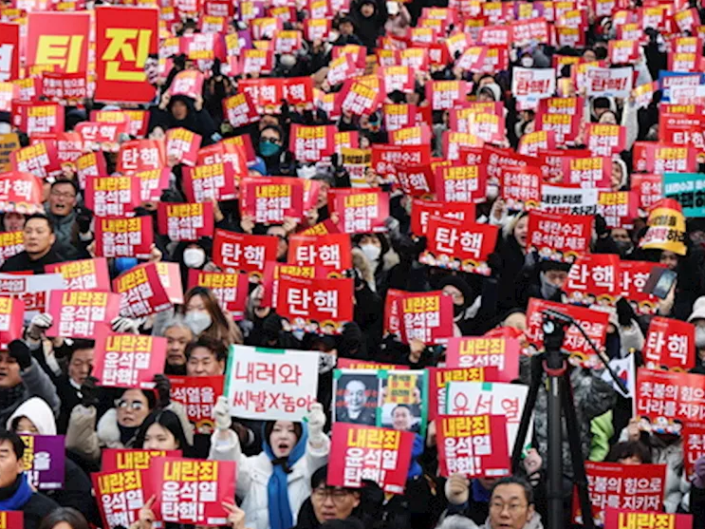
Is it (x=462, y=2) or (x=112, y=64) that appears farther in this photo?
(x=462, y=2)

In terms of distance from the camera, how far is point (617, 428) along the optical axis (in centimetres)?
902

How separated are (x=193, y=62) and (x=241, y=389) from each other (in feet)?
30.6

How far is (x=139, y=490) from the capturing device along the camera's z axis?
8.00m

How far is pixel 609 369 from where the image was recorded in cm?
814

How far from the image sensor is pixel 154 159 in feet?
44.9

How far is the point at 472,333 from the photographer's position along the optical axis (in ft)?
36.0

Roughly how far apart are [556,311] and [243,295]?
2915 millimetres

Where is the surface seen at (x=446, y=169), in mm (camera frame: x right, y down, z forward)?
(585, -591, 12990)

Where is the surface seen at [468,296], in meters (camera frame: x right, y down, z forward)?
(0.61, 0.17, 11.07)

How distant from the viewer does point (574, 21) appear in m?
21.0

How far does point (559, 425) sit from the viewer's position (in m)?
7.65

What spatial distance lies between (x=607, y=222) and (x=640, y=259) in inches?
41.1

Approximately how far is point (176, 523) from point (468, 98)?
930cm

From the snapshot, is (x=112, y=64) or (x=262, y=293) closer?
(x=262, y=293)

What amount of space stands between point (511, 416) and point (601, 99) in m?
8.35

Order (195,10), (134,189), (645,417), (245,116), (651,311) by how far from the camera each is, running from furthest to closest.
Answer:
(195,10) → (245,116) → (134,189) → (651,311) → (645,417)

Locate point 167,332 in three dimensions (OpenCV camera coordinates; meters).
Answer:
(-0.88, 0.32, 9.91)

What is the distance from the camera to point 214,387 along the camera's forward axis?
913 centimetres

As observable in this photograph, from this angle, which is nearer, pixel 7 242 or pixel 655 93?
pixel 7 242

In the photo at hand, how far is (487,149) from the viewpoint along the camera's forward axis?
1380cm

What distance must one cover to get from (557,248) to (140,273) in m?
2.53

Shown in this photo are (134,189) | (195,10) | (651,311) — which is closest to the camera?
(651,311)
